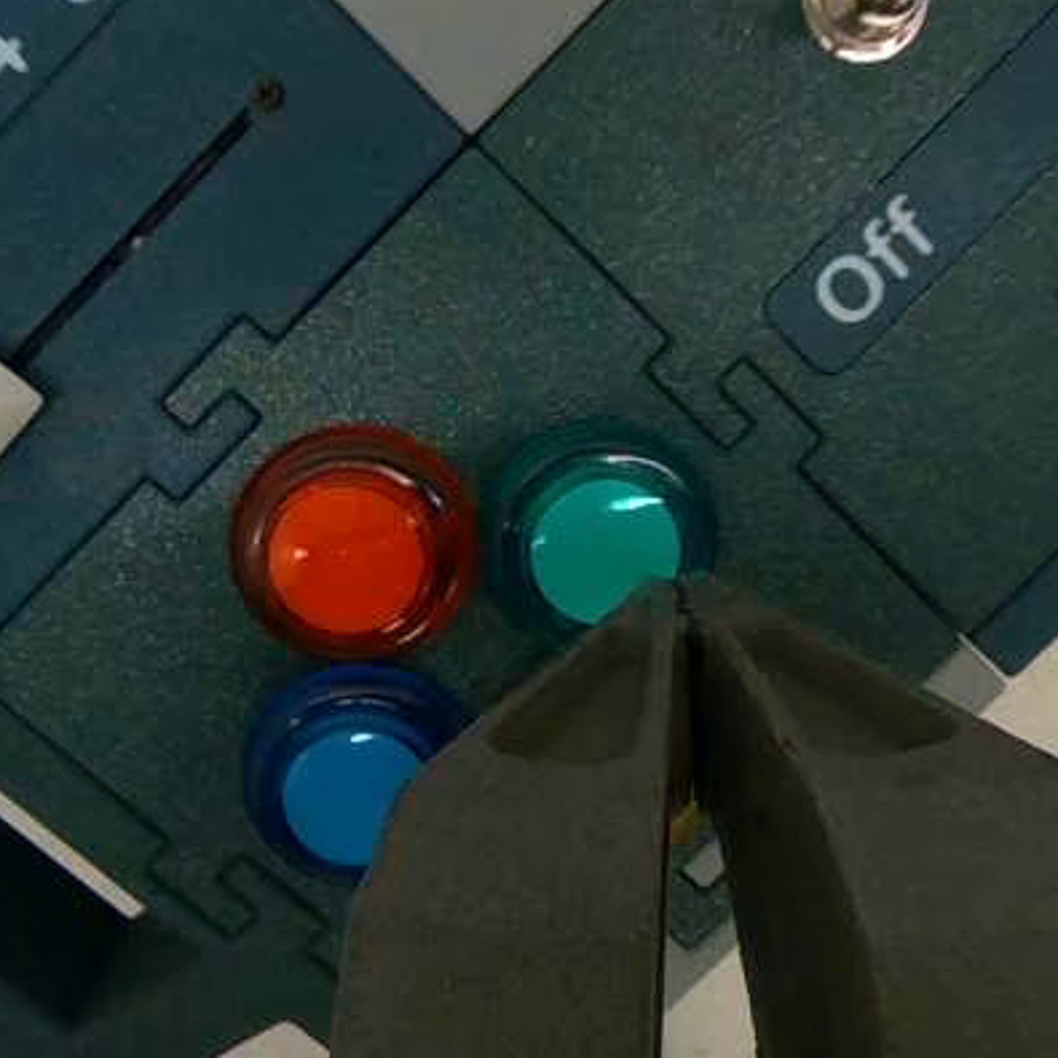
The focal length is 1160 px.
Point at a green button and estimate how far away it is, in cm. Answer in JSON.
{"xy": [603, 534], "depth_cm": 15.1}
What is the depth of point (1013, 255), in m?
0.158
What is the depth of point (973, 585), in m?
0.166
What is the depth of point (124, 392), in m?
0.150
